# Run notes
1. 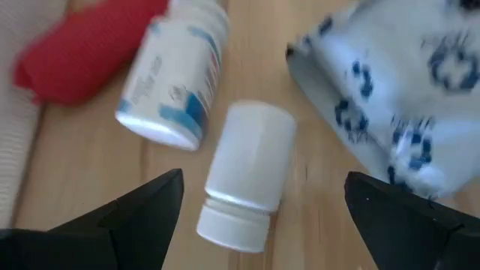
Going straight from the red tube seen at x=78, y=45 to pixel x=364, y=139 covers 19.1 cm.
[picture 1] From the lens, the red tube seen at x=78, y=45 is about 15.4 cm away.
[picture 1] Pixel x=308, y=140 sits 16.3 cm from the camera.
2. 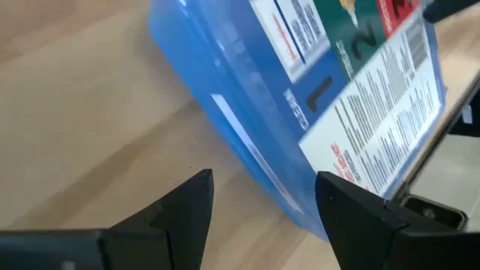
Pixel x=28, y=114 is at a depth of 7.6 cm.
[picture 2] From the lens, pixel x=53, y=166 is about 8.2 cm away.
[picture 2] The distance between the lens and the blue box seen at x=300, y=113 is 10.5 cm.
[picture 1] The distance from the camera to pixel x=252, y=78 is 18.1 cm.
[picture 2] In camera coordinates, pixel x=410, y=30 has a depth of 13.8 cm.
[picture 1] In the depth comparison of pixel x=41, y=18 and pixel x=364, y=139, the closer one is pixel x=364, y=139.
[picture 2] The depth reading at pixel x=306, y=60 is 10.3 cm.
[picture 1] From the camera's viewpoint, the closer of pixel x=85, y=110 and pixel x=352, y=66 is pixel x=352, y=66.
